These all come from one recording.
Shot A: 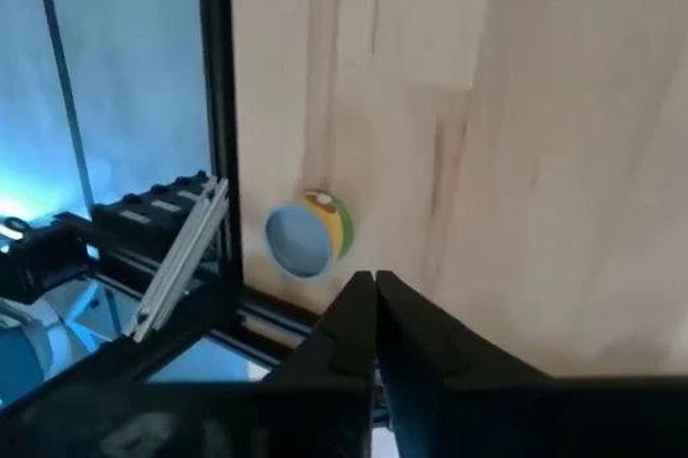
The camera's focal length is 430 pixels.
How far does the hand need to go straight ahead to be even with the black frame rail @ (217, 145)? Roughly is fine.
Still 281 millimeters.
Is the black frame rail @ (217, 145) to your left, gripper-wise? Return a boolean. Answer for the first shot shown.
True
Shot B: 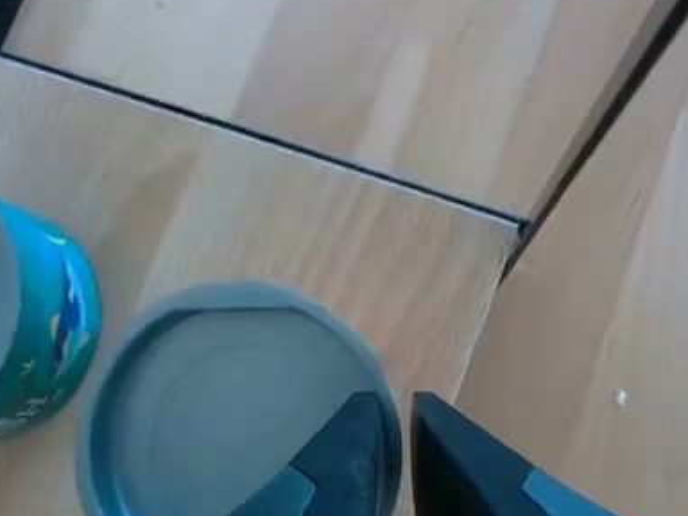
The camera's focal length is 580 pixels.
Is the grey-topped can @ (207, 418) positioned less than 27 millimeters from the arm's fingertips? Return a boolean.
False
